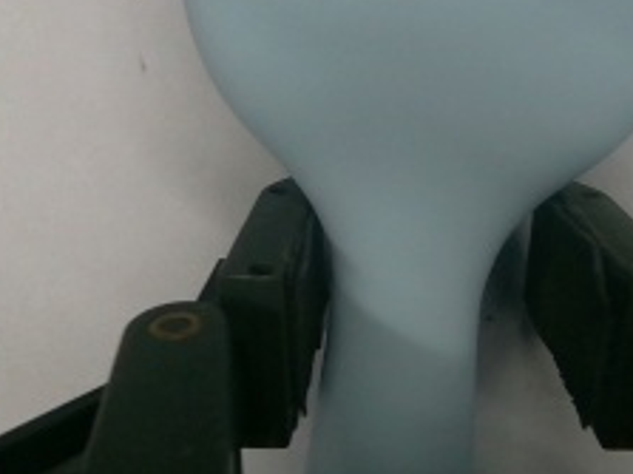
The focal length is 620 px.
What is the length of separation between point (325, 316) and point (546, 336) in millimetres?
33

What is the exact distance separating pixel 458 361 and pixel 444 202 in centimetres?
2.3

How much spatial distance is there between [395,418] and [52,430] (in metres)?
0.04

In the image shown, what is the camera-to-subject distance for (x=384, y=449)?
8.6 cm

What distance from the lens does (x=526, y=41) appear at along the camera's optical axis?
73 millimetres

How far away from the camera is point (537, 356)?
0.10 meters

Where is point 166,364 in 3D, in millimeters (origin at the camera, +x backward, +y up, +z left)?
(-65, -13, 15)

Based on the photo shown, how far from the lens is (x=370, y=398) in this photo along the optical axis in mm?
86

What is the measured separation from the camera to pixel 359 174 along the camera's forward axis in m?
0.08

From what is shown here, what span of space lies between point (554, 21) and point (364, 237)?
0.04 metres

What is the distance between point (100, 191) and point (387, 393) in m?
0.06

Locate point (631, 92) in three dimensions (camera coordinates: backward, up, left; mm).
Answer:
(-74, 18, -40)

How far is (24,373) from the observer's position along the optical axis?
0.12 m

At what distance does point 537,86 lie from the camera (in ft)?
0.24

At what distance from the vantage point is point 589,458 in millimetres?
101

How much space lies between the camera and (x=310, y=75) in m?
0.08

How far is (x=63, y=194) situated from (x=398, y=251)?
67mm

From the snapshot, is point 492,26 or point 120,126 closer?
point 492,26

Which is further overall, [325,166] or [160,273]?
[160,273]

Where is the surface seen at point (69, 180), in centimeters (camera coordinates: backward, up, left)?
(-11.6, 1.0, 4.4)

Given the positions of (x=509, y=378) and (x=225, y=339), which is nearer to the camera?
(x=225, y=339)
